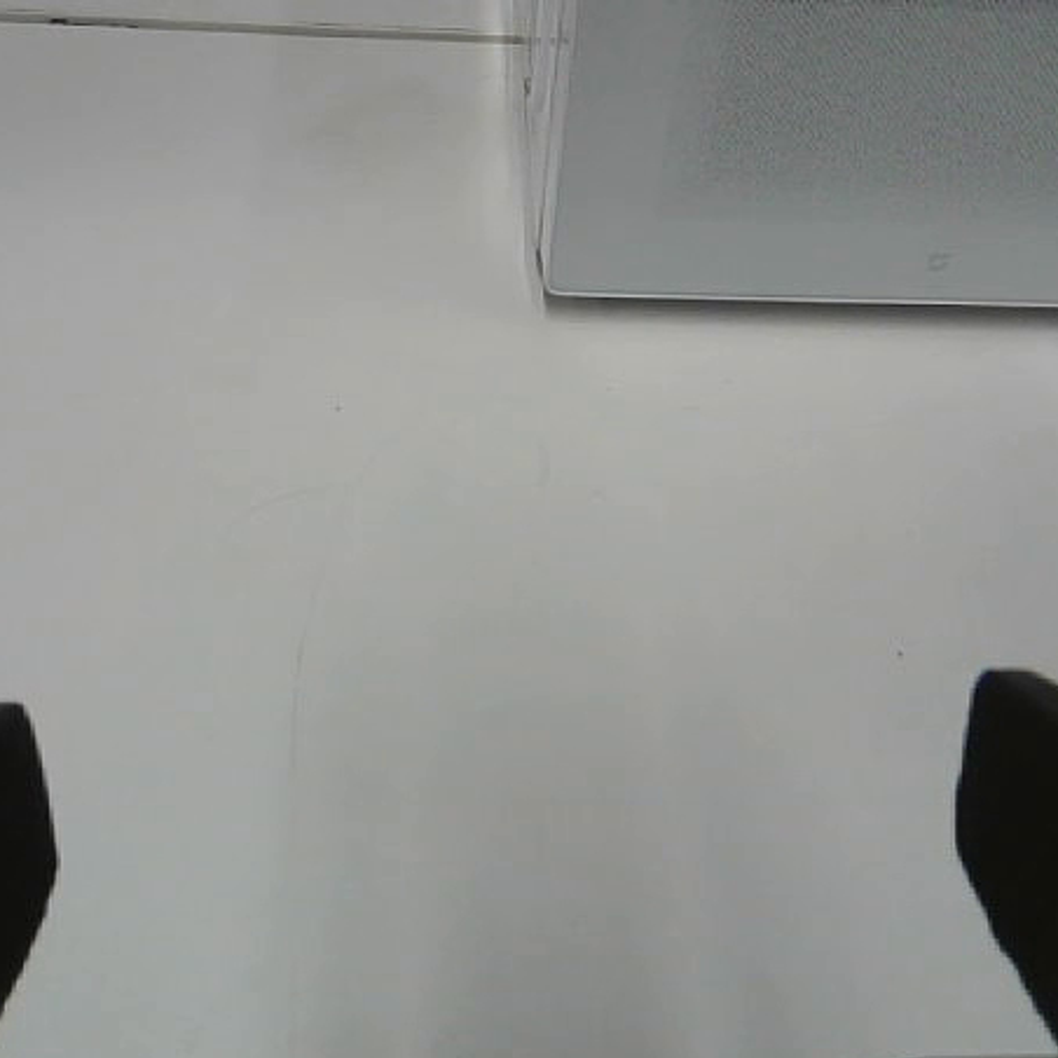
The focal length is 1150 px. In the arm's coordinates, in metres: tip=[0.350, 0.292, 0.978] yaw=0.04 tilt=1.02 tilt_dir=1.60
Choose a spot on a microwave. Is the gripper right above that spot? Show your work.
Microwave: pixel (733, 150)
Going straight down, the gripper lands: below the image
Offset right in the image ≈ 0.104 m
Offset up in the image ≈ 0.367 m
Image right, in the arm's axes = (cos(yaw), sin(yaw)) = (cos(0.04), sin(0.04)) = (0.999, 0.040)
Image up, in the arm's axes = (-sin(yaw), cos(yaw)) = (-0.040, 0.999)
Move = offset right × image right + offset up × image up = 0.104 × (0.999, 0.040) + 0.367 × (-0.040, 0.999) = (0.089, 0.371) m
New position = tip + move = (0.350, 0.292) + (0.089, 0.371) = (0.439, 0.663) m
Length of the move = √(0.089² + 0.371²) = 0.382 m
Lined up (within 0.02 m)? 0.382 ≥ 0.02, so no
